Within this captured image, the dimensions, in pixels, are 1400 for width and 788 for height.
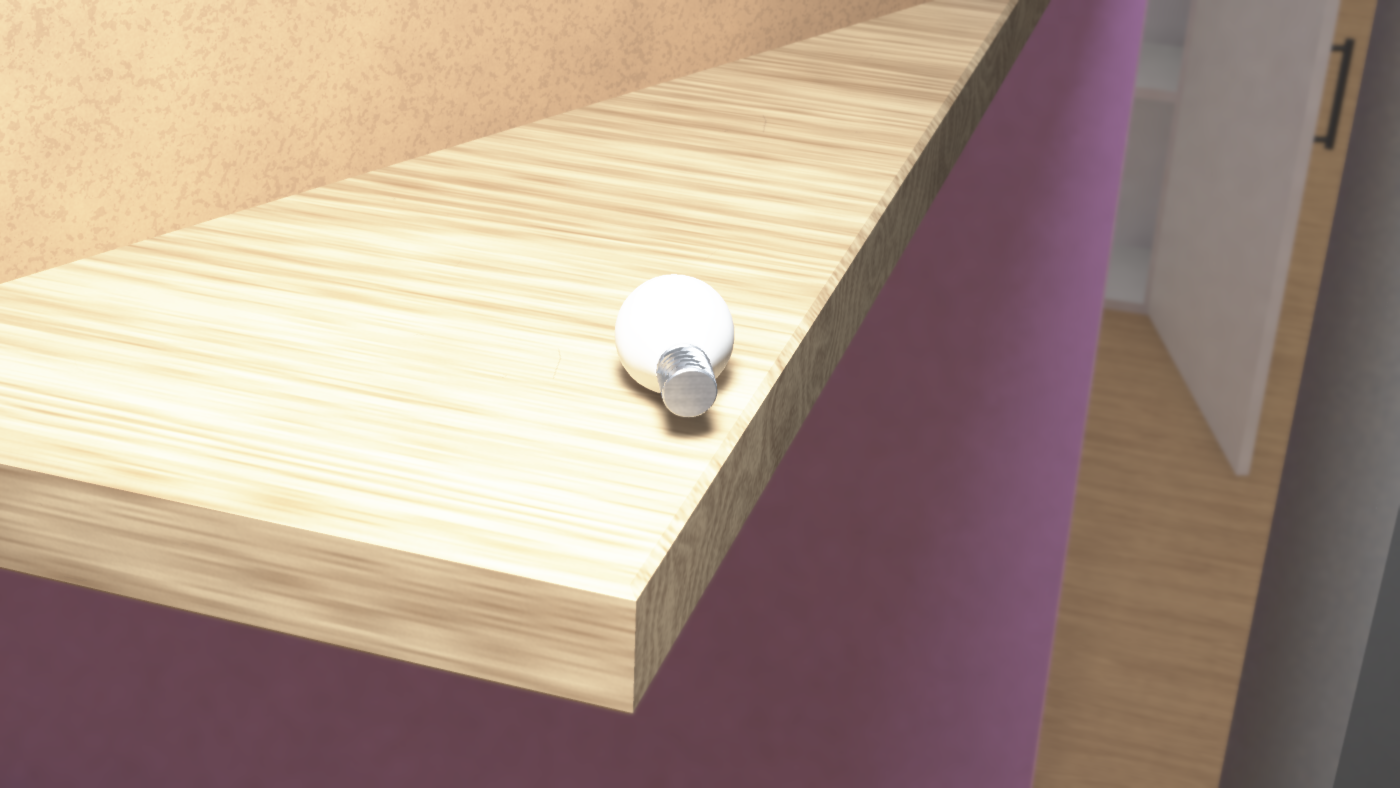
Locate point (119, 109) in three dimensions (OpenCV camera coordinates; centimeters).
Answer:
(-14.1, -6.9, 48.9)

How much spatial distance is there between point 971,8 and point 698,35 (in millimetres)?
125

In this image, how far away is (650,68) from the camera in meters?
0.620

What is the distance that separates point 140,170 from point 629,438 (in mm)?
157

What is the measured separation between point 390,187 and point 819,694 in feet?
3.119

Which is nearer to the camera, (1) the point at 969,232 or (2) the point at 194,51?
(2) the point at 194,51

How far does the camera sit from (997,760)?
1.417 metres

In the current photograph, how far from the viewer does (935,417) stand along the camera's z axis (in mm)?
1311

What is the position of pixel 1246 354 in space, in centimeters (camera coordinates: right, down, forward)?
(62.2, -4.5, 229.5)

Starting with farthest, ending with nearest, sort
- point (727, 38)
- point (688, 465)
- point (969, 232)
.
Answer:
point (969, 232)
point (727, 38)
point (688, 465)

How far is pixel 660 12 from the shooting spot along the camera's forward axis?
2.015 feet

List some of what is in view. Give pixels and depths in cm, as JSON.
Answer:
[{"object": "bulb", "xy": [676, 341], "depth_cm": 42.6}]

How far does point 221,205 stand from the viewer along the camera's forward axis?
1.709 feet

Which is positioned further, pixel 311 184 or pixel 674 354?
pixel 311 184

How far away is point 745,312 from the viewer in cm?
48.4

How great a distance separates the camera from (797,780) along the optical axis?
4.856 ft

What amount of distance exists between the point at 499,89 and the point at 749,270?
0.115m

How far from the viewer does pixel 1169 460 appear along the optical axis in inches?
92.70
